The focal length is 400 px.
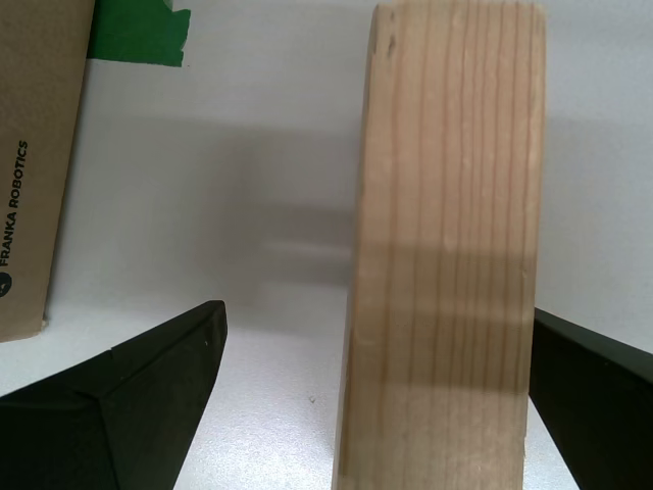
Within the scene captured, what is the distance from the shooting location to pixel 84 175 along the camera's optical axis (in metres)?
0.17

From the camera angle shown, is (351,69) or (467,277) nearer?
(467,277)

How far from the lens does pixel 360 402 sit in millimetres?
77

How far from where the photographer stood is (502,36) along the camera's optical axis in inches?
3.26

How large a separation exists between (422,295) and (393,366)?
0.049ft

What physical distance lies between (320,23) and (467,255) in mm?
134

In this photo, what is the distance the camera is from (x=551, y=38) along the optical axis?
161 millimetres

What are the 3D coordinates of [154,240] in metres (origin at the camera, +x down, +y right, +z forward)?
(-0.002, -0.075, 0.172)

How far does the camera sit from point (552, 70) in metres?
0.16

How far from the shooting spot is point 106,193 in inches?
6.86

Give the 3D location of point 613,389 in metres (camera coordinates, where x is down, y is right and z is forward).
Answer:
(0.026, 0.051, 0.073)

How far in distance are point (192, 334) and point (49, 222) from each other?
118mm

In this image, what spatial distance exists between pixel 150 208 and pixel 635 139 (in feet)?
0.65

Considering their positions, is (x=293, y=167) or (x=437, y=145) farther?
(x=293, y=167)

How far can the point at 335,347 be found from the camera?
0.16 meters

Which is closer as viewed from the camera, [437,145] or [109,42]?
[437,145]

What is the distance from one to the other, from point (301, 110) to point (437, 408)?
130 millimetres

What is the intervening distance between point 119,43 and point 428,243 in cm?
17.1

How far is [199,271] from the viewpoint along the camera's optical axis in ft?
0.56

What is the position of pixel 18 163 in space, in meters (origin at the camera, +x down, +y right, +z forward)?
(-0.029, -0.112, 0.145)

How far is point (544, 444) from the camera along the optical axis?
6.09 inches
